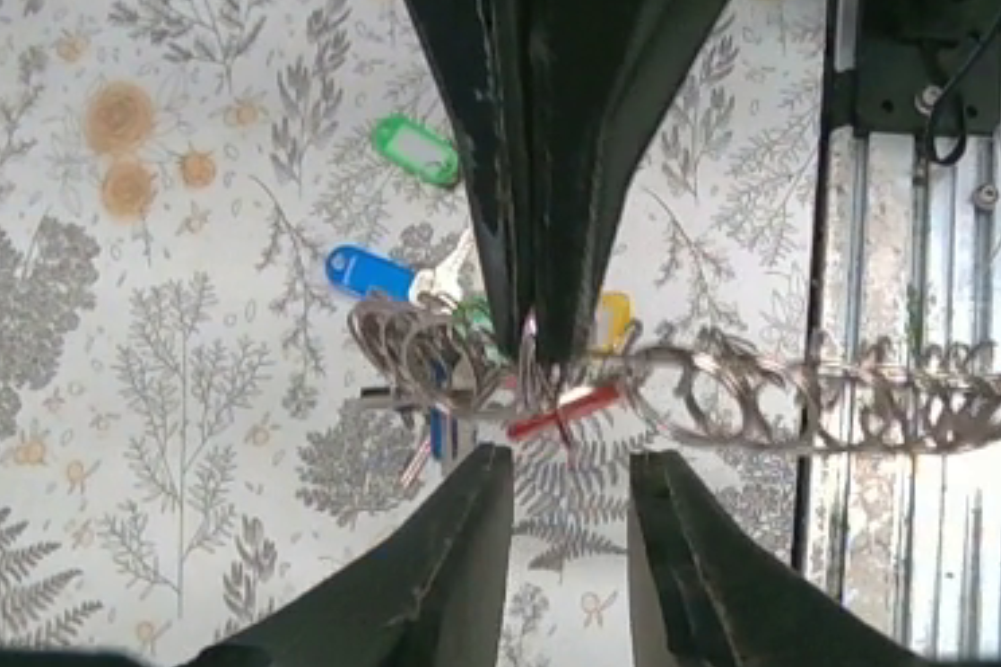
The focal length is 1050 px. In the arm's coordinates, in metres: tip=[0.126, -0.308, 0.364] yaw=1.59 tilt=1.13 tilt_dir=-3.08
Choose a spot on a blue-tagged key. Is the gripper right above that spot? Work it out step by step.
Blue-tagged key: pixel (356, 270)
Going straight down, the gripper lands at: (627, 563)
Error right in the image ~ -0.131 m
Error up in the image ~ 0.141 m
Image right, in the arm's axes = (cos(yaw), sin(yaw)) = (cos(1.59), sin(1.59)) = (-0.019, 1.000)
Image up, in the arm's axes = (-sin(yaw), cos(yaw)) = (-1.000, -0.019)
Move = error right * image right + error up * image up = -0.131 * (-0.019, 1.000) + 0.141 * (-1.000, -0.019) = (-0.139, -0.134) m
New position = tip + move = (0.126, -0.308) + (-0.139, -0.134) = (-0.013, -0.442) m
Distance to move = sqrt((-0.139)**2 + (-0.134)**2) = 0.193 m
Lined up (within 0.02 m)? 0.193 >= 0.02, so no
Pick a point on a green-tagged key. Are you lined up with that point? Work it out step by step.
Green-tagged key: pixel (404, 141)
Going straight down, the gripper lands at: (627, 563)
Error right in the image ~ -0.112 m
Error up in the image ~ 0.210 m
Image right, in the arm's axes = (cos(yaw), sin(yaw)) = (cos(1.59), sin(1.59)) = (-0.019, 1.000)
Image up, in the arm's axes = (-sin(yaw), cos(yaw)) = (-1.000, -0.019)
Move = error right * image right + error up * image up = -0.112 * (-0.019, 1.000) + 0.210 * (-1.000, -0.019) = (-0.208, -0.116) m
New position = tip + move = (0.126, -0.308) + (-0.208, -0.116) = (-0.082, -0.424) m
Distance to move = sqrt((-0.208)**2 + (-0.116)**2) = 0.238 m
Lined up (within 0.02 m)? 0.238 >= 0.02, so no
